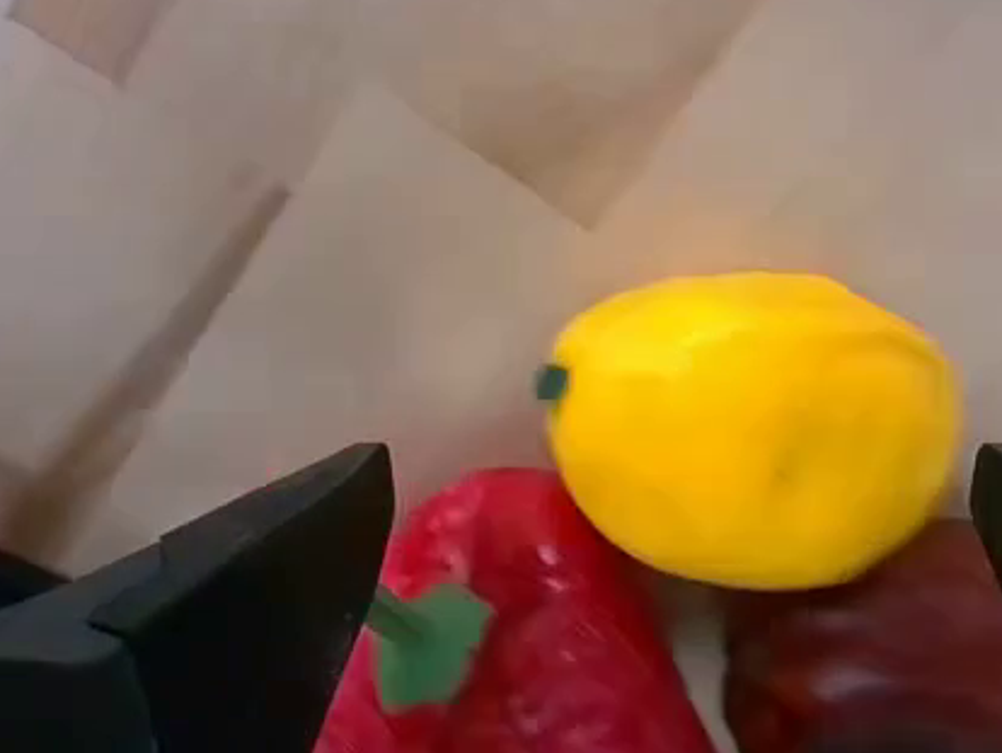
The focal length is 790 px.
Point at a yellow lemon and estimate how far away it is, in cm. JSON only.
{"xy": [751, 398], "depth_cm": 11.1}
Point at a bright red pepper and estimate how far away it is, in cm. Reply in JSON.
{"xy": [569, 705], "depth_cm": 12.0}
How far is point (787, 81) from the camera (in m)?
0.138
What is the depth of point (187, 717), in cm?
6.5
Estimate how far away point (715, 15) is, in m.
0.131
